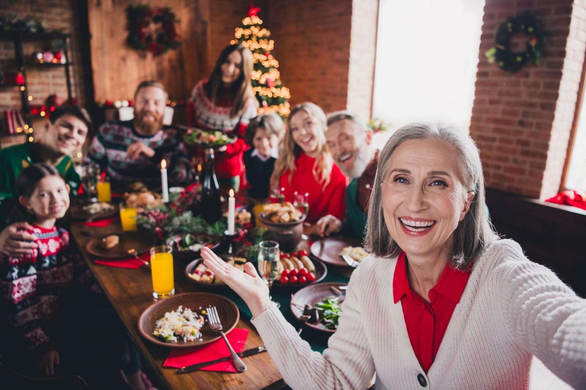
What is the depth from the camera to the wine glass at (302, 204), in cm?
207.4
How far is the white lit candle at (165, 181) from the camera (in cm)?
227.5
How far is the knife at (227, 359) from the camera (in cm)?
115.0
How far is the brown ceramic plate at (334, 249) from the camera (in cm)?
193.6
